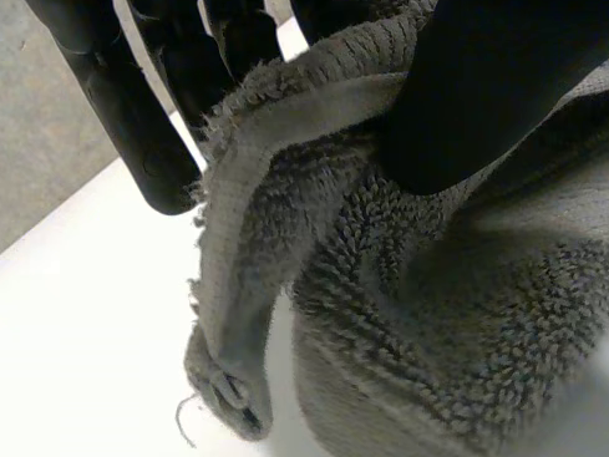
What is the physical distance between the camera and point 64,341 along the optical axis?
26.0cm

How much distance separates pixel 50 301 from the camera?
31.7cm

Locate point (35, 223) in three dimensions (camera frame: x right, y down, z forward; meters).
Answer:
(-0.306, -0.006, 0.550)

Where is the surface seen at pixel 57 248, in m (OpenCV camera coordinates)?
(-0.207, 0.017, 0.408)

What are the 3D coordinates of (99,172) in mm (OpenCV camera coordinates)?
(-239, -65, 562)

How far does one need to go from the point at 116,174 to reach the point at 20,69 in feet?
0.512

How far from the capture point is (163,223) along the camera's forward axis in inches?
11.94

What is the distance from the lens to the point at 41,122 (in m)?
0.524

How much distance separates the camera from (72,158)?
0.548m

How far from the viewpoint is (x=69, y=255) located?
37.1 centimetres

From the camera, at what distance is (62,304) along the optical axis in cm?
30.1

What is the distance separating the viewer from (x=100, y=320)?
0.253 metres

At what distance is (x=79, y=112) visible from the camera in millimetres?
536

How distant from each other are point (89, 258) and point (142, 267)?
0.285 feet

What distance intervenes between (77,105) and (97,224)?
8.49 inches

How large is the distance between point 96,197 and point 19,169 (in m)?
0.130
